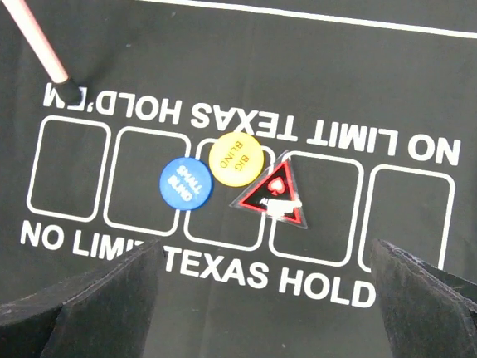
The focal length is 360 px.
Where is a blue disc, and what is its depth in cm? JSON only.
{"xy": [187, 178], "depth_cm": 32.8}
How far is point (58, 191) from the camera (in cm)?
34.1
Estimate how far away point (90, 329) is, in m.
0.09
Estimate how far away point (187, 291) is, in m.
0.33
